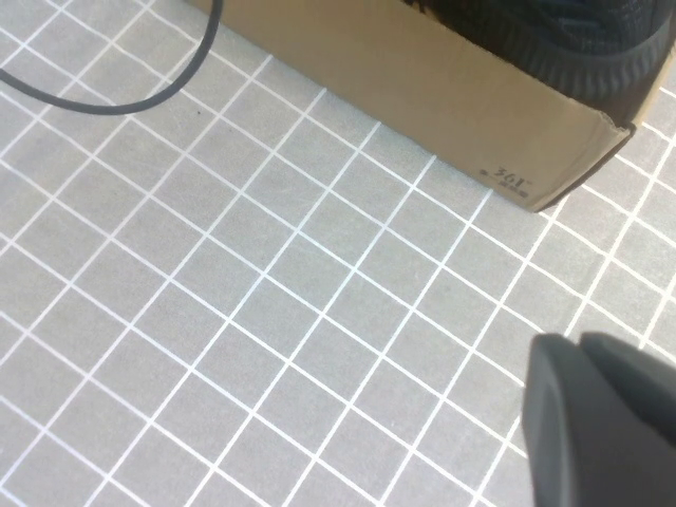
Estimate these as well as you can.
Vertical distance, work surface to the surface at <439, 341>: 0.0 cm
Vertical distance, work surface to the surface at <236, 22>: 1.6 cm
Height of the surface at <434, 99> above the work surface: 6.7 cm
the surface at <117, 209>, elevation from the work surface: 0.0 cm
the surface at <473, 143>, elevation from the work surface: 4.6 cm
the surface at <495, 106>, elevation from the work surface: 9.3 cm
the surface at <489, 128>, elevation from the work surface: 7.1 cm
